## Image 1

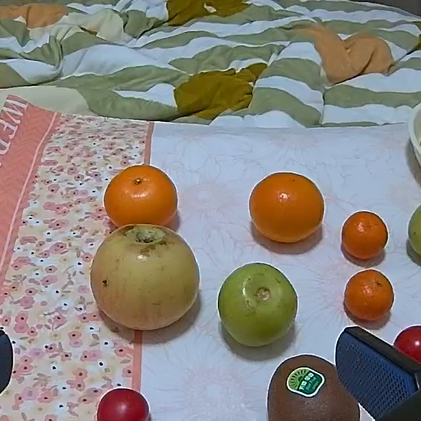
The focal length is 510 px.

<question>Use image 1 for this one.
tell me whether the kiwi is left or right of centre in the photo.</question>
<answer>right</answer>
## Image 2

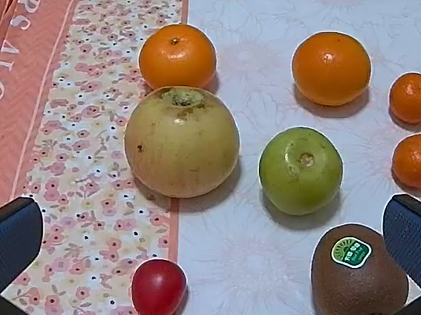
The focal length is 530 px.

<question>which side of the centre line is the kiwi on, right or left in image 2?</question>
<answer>right</answer>
